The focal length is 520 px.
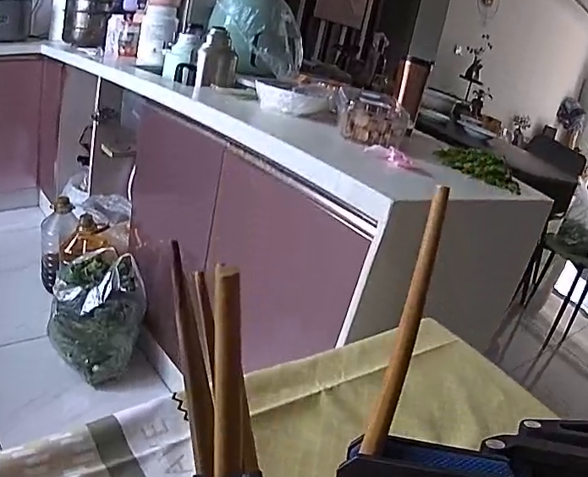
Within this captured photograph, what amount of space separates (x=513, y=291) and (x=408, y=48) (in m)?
3.614

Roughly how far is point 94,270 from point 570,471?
138.7 cm

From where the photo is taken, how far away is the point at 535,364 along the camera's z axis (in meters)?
2.669

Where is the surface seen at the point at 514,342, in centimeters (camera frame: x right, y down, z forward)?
(130.1, 54.0, 281.2)

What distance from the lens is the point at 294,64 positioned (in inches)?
66.71

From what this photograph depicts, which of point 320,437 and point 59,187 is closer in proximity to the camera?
point 320,437

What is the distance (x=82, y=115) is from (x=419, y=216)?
4.657ft

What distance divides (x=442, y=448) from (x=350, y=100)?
0.926m

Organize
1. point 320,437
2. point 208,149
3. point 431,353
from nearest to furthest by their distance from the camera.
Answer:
point 320,437 < point 431,353 < point 208,149

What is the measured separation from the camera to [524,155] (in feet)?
7.818

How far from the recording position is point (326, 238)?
840mm

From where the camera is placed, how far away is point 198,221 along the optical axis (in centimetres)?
115.7

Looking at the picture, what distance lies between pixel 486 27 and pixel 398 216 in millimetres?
4754

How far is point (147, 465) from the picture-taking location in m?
0.317

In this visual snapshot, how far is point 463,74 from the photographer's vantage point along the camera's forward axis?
468.5 cm

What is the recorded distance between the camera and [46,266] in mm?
1672

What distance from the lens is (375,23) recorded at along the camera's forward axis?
3.839m

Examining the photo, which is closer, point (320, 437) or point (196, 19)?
point (320, 437)

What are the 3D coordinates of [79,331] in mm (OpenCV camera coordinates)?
(-570, 233, 1287)

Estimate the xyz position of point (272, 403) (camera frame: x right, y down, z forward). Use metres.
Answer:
(-0.016, 0.133, 0.406)

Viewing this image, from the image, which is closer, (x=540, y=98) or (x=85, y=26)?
(x=85, y=26)

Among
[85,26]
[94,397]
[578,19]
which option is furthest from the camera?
[578,19]

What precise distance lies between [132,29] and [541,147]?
2212mm
